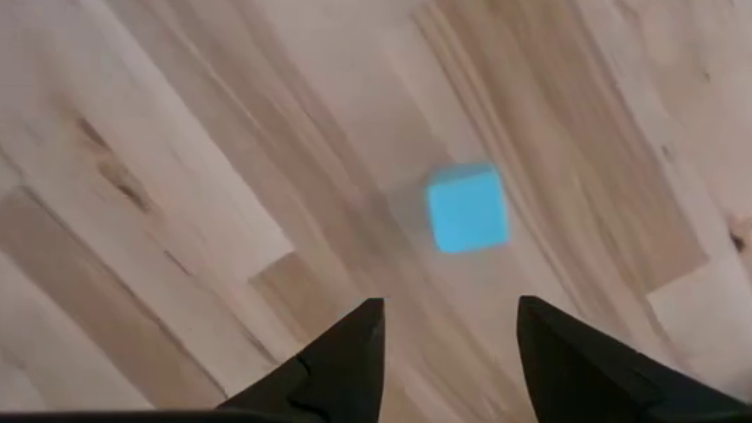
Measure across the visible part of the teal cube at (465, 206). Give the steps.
True size ≈ 3.2 cm
Opposite edges: (426, 215), (505, 199)
Size in pixels = √((505 - 426)² + (215 - 199)²) = 81 px
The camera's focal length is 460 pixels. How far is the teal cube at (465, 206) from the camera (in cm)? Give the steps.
Distance = focal length × true size / size in pixels = 460 × 3.2 / 81 = 18.2 cm
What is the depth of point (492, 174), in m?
0.179
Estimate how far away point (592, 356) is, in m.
0.073
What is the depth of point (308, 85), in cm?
20.3
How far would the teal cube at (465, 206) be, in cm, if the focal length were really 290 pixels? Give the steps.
Distance = focal length × true size / size in pixels = 290 × 3.2 / 81 = 11.5 cm
